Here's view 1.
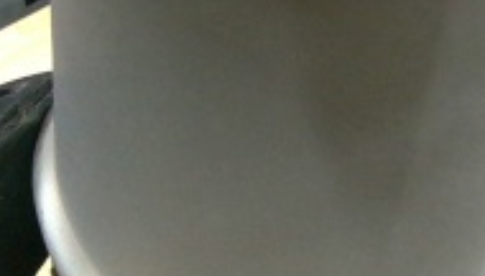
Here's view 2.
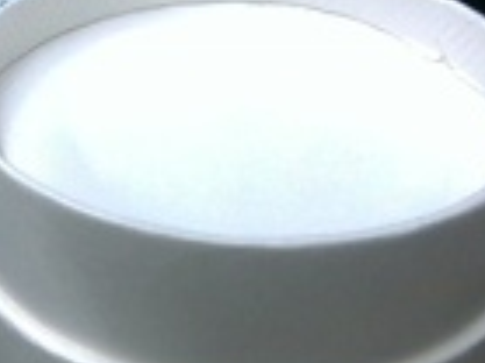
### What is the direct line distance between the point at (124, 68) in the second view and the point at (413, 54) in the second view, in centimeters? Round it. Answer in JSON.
{"result_cm": 3}

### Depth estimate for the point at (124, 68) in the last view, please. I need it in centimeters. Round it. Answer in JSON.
{"result_cm": 9}

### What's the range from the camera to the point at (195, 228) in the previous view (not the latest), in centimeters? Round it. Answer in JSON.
{"result_cm": 5}

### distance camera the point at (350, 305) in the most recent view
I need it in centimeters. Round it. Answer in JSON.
{"result_cm": 6}

